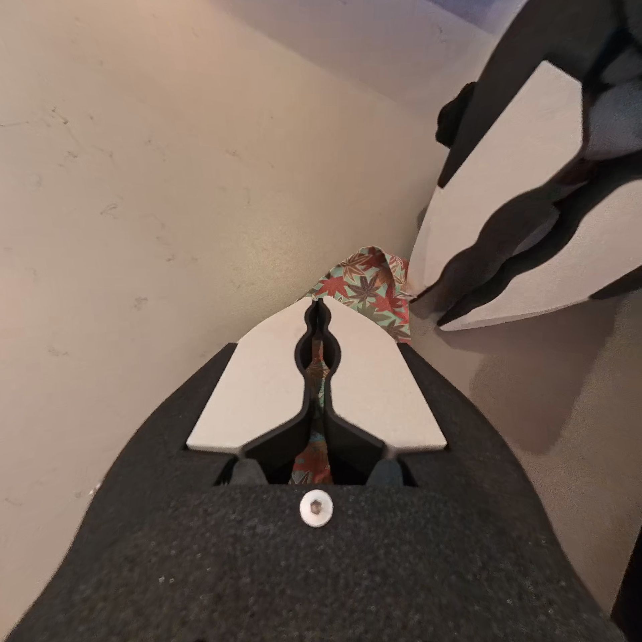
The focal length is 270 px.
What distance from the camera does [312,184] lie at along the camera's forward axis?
0.521 feet

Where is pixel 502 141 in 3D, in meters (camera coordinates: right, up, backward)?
(0.060, 0.059, -0.089)

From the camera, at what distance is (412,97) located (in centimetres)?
17.1

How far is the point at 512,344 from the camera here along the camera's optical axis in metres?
0.148

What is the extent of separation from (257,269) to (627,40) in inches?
5.78

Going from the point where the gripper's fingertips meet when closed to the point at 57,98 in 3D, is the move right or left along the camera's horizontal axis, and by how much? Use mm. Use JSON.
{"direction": "left", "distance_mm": 155}

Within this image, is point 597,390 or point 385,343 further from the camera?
point 597,390

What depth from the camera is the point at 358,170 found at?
16.2cm

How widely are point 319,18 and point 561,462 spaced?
0.993 ft

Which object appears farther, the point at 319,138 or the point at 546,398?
the point at 319,138

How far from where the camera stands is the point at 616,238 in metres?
0.087

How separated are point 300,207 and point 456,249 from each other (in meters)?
0.089

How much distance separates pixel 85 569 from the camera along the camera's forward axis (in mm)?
45

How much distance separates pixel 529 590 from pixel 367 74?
23.9 cm

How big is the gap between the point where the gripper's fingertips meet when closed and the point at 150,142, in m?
0.138

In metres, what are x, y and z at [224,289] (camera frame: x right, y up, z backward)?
(-0.052, 0.017, -0.146)

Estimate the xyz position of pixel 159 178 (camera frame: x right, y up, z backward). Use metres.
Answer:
(-0.093, 0.082, -0.155)

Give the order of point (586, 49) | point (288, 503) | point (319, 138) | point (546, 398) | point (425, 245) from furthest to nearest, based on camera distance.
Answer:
point (319, 138), point (546, 398), point (425, 245), point (586, 49), point (288, 503)

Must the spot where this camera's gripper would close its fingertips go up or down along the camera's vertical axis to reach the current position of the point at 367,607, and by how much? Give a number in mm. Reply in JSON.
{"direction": "down", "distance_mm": 51}

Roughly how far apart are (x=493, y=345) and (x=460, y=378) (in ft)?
0.086

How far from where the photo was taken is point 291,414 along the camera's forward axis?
0.230ft

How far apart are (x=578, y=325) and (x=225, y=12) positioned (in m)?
0.292

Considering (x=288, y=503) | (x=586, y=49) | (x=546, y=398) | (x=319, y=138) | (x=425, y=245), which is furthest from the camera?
(x=319, y=138)

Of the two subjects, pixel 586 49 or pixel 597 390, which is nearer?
pixel 586 49

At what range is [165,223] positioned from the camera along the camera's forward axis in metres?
0.151

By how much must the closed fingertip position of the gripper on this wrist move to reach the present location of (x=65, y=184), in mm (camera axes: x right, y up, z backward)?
(-143, 67, -8)

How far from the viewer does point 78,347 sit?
0.451ft
